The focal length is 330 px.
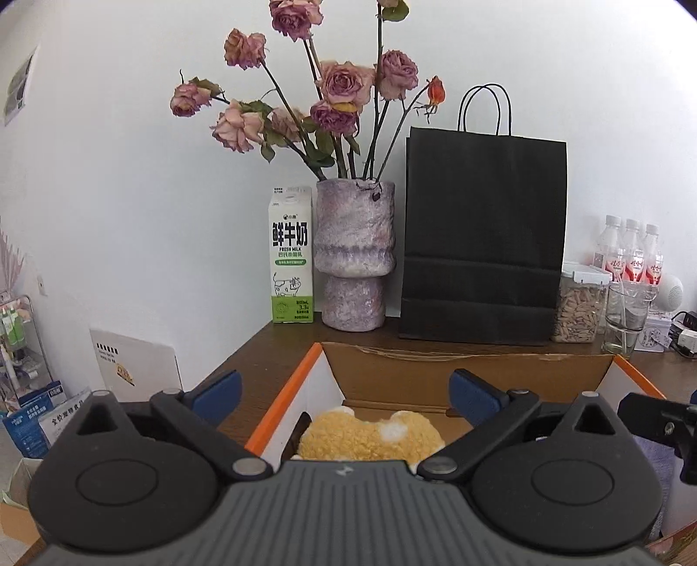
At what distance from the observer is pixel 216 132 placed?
0.368 meters

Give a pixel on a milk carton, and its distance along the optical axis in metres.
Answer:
(290,257), 0.539 metres

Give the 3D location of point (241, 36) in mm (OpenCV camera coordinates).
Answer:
(-150, -367, 345)

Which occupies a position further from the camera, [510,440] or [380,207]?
[380,207]

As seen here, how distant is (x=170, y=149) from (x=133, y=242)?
0.270 metres

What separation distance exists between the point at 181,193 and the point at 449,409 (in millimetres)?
693

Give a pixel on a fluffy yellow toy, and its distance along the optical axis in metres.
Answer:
[370,438], 0.201 metres

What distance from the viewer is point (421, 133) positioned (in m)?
0.445

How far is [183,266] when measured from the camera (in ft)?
2.314

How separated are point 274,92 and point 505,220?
49.4 cm

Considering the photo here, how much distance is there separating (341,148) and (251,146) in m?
0.130

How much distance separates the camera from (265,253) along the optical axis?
0.650 meters

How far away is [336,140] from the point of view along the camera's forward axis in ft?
1.419

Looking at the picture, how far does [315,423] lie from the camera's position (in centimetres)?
21.5

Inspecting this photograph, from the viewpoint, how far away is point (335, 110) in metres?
0.358

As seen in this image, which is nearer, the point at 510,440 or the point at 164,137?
the point at 510,440

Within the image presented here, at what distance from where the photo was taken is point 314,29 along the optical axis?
50.3 centimetres

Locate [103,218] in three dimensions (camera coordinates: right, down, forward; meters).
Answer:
(-0.701, -0.211, 0.733)

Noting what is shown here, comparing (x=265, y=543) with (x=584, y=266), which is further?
(x=584, y=266)
